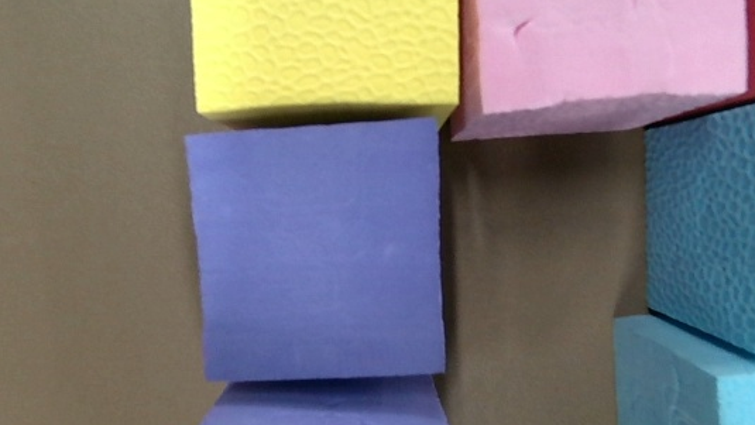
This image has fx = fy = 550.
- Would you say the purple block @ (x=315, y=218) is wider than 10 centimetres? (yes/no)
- No
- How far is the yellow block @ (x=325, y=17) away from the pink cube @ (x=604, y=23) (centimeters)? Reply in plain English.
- The distance from the yellow block @ (x=325, y=17) to the pink cube @ (x=604, y=23) is 6.2 centimetres.
